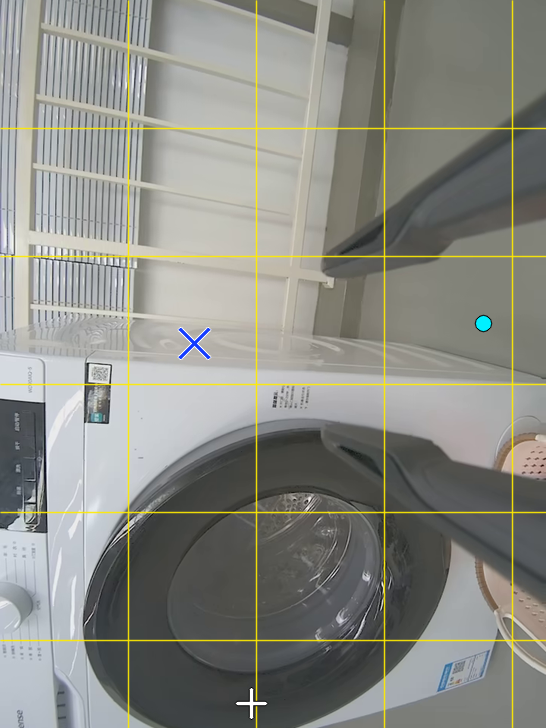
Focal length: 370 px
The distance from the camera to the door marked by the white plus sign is 51.4 cm.
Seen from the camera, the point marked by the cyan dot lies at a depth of 75.8 cm.
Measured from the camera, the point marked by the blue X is 54.0 cm away.
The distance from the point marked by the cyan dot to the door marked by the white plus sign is 76.8 cm.
